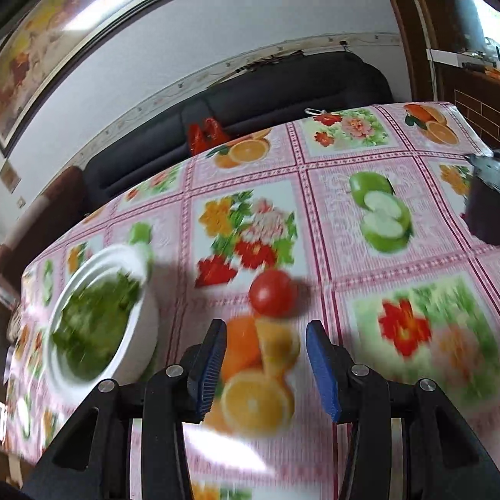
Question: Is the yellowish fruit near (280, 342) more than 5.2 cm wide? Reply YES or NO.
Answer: NO

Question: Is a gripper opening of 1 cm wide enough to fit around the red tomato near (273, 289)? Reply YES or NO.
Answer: NO

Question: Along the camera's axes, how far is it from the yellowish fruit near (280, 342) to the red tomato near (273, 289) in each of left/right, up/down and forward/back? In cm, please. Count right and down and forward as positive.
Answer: (-0.5, -3.6, -0.1)

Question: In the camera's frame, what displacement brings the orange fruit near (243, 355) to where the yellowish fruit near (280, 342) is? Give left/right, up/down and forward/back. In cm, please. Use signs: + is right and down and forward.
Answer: (+2.4, -1.0, -0.2)

